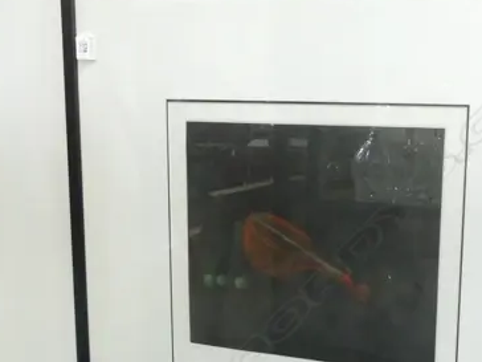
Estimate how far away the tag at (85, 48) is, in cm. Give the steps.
Edges: (85, 33), (85, 60)
Actual size ~ 3.8 cm
Apparent size = 60 - 33 = 27 px
Focal length ~ 930 px
Depth = focal length * actual size / apparent size = 930 * 3.8 / 27 = 130.9 cm
